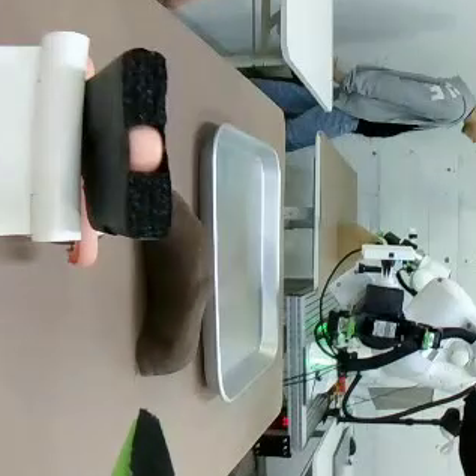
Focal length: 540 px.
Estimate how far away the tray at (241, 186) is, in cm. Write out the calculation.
Actual size ≈ 36.6 cm
Opposite edges: (241, 131), (241, 392)
Apparent size = 392 - 131 = 261 px
Depth = focal length · actual size / apparent size = 540 · 36.6 / 261 = 75.7 cm
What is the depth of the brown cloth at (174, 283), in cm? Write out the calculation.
Actual size ≈ 6.7 cm
Opposite edges: (145, 283), (211, 285)
Apparent size = √((211 - 145)² + (285 - 283)²) = 66 px
Depth = focal length · actual size / apparent size = 540 · 6.7 / 66 = 54.8 cm
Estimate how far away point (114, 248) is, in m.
0.461
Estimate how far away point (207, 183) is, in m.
0.636
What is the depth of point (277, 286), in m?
0.945
